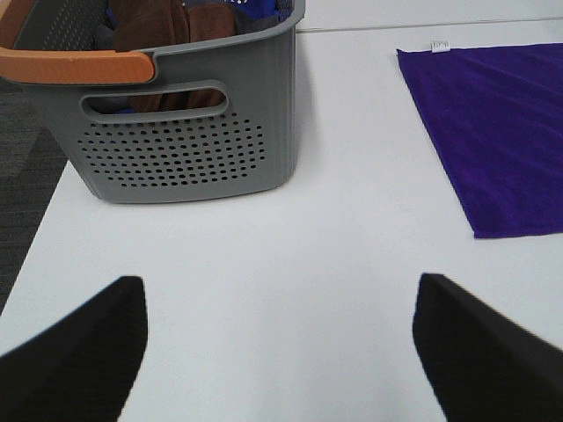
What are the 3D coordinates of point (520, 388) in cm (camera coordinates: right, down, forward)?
(4.1, 3.3, 7.4)

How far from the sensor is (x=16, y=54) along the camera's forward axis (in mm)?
329

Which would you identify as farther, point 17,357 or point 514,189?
point 514,189

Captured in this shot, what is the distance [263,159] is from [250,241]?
8.4 centimetres

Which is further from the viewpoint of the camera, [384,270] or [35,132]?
[35,132]

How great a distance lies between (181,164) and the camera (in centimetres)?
42.3

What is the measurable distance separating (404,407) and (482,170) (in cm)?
27.4

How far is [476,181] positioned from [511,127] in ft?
0.342

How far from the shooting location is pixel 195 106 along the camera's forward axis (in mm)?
452

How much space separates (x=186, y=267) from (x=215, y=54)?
0.671 ft

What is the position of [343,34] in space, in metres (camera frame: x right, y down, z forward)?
(0.101, -0.249, 0.692)

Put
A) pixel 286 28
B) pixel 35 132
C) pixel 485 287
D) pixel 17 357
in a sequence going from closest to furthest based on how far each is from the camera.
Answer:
pixel 17 357 → pixel 286 28 → pixel 485 287 → pixel 35 132

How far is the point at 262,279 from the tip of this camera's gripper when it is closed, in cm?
29.3

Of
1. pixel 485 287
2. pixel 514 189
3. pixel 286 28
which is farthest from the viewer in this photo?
pixel 514 189

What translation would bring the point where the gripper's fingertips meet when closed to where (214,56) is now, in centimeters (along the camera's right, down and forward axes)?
(-5.0, -13.4, 20.9)

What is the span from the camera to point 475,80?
589 mm

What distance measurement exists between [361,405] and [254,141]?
241 millimetres

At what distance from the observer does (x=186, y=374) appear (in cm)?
35.6

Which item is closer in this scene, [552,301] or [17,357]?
[17,357]

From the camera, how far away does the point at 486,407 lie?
8.6 centimetres

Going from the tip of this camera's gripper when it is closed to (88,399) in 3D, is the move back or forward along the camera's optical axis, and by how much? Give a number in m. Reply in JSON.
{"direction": "back", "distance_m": 0.033}

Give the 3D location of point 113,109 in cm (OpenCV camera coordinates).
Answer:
(-15.9, -7.9, 41.8)

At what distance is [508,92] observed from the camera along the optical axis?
22.33 inches

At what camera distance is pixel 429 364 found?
0.366 feet

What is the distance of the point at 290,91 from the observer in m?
0.393

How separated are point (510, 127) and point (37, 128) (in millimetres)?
1765

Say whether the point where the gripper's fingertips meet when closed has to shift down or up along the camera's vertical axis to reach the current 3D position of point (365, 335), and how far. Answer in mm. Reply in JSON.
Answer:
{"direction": "down", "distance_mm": 90}
